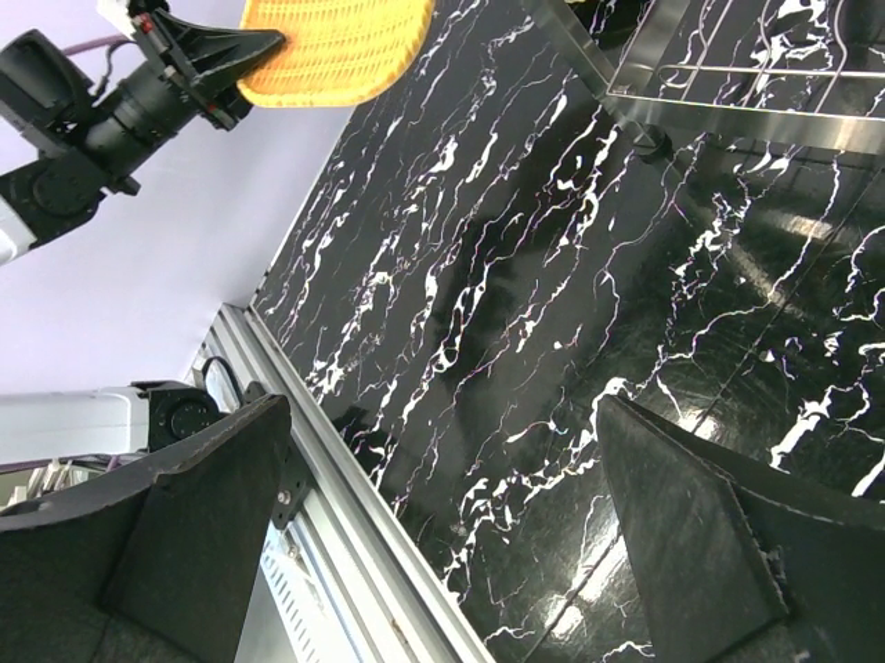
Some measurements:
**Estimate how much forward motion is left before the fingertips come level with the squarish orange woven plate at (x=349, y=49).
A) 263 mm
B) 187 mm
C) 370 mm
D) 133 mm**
C

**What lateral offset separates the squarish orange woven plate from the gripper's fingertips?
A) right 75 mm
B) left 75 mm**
B

